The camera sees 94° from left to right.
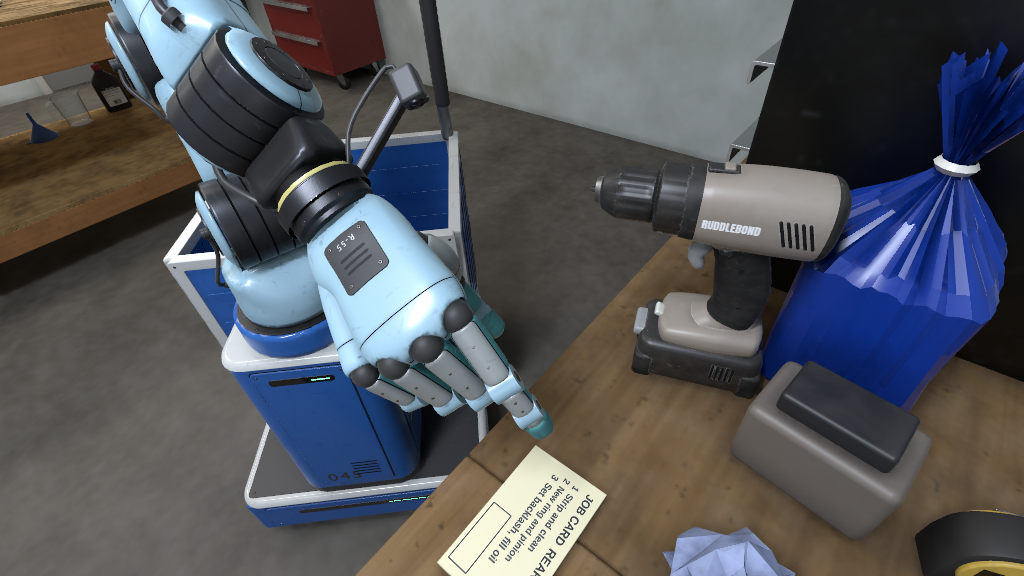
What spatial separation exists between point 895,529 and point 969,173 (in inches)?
10.85

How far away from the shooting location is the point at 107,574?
3.739 ft

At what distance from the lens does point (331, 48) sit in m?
3.272

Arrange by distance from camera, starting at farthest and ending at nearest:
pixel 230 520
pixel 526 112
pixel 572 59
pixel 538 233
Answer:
pixel 526 112, pixel 572 59, pixel 538 233, pixel 230 520

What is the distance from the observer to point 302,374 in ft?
2.603

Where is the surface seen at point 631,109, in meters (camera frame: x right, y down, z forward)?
(0.637, -0.952, 2.572)

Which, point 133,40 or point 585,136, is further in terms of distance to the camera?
point 585,136

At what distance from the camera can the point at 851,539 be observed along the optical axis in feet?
1.236

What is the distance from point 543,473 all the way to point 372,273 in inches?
9.63

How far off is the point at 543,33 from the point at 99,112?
7.947 ft

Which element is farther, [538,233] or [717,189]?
[538,233]

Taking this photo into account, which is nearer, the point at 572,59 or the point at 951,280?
the point at 951,280

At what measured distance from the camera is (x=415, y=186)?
4.451 feet

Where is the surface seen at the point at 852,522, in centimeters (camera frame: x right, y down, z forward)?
(25.6, 17.6, 36.2)

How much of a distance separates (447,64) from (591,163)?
1.430 m

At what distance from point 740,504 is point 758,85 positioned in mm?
2212

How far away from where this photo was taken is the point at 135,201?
2015mm

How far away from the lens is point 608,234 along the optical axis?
2032 millimetres

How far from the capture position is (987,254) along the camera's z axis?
356mm

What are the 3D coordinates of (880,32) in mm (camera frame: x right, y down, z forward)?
(305, -211, 399)

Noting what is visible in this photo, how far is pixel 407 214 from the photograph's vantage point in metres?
1.414

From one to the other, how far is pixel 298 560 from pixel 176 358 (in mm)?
906

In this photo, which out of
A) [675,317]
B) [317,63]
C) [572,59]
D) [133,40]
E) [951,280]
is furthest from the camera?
[317,63]
